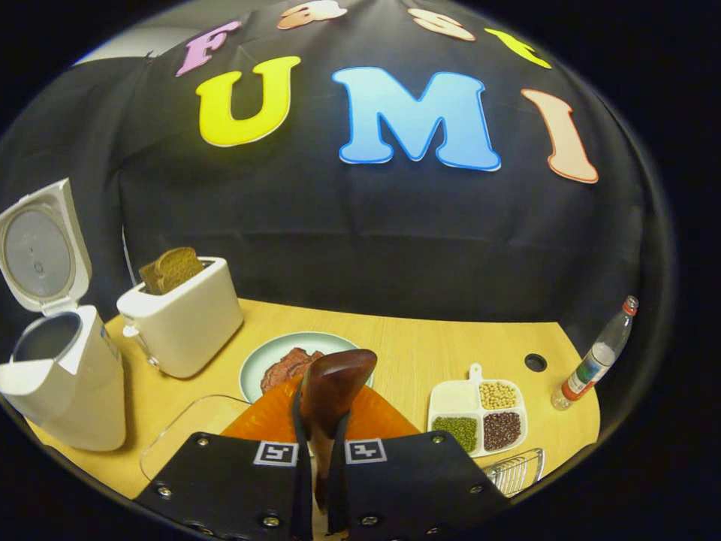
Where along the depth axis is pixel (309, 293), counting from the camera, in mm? Around 567 mm.
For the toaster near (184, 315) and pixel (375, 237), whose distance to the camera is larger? The more distant is pixel (375, 237).
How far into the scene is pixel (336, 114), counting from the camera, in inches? The depth is 15.8 in.
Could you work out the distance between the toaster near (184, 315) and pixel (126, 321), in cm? ~11.1 cm
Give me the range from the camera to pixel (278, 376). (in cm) Depth: 30.6 cm.
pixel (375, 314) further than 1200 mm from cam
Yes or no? No
